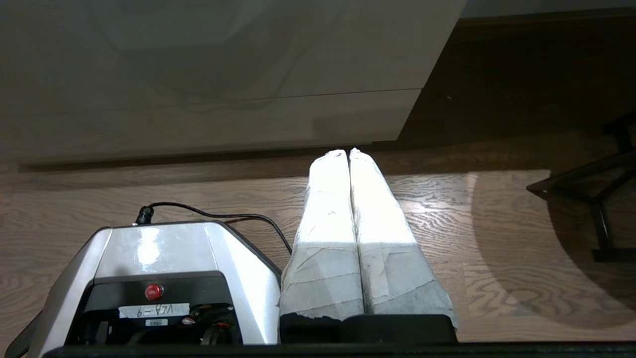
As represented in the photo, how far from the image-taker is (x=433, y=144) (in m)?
0.846

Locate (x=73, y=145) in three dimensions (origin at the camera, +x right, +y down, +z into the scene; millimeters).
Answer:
(-586, -76, 757)

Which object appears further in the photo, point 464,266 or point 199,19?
point 464,266

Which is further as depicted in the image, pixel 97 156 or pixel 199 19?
pixel 97 156

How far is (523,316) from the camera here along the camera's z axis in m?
0.737

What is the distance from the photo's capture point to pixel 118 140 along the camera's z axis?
0.737 meters

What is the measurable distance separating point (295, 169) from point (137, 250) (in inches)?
16.46

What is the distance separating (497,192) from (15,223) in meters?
1.274

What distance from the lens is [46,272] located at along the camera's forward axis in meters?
0.822

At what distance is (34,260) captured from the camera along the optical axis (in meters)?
0.832

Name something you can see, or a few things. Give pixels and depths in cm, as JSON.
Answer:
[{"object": "wooden floor", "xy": [497, 224], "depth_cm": 78.8}]

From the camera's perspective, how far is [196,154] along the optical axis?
861mm

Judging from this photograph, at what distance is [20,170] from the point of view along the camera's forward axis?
2.942 feet

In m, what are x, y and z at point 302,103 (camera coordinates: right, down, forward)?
(-0.032, -0.140, 0.605)

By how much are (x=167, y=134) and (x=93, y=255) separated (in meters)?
0.285

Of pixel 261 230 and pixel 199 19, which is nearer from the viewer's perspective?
pixel 199 19

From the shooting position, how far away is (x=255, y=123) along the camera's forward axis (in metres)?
0.682

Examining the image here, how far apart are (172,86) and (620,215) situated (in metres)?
1.043
